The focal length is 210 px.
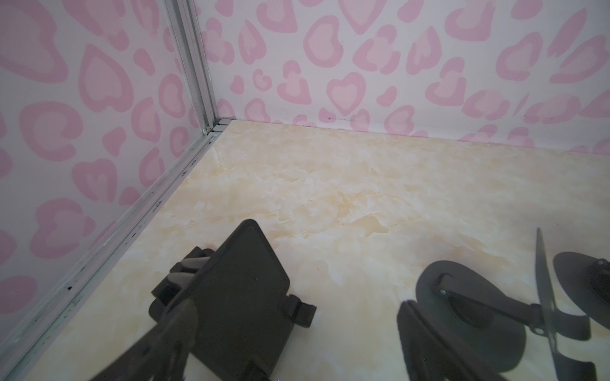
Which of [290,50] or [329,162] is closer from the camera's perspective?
[329,162]

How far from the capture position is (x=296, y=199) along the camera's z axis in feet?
0.944

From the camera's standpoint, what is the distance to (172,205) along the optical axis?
0.911ft

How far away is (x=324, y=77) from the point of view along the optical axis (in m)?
0.405

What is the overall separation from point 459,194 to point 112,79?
49.7cm

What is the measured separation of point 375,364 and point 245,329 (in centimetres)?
10.8

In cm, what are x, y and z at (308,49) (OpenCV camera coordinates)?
(2.2, -23.7, 38.1)

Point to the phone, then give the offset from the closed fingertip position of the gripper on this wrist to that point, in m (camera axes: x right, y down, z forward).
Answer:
(231, 297), offset (-0.037, 0.007, 0.029)

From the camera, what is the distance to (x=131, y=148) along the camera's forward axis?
325mm

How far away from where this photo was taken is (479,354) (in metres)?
0.167

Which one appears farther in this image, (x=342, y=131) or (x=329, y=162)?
(x=342, y=131)

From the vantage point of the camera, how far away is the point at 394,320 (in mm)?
186

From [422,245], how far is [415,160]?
0.164 metres

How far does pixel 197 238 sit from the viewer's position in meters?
0.243

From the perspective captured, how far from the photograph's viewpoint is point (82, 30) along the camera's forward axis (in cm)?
24.6

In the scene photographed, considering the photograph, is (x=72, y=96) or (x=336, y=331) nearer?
(x=336, y=331)

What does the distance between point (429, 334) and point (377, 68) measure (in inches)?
16.08

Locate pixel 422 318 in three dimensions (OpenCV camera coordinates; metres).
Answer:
(0.047, 0.045, 0.080)
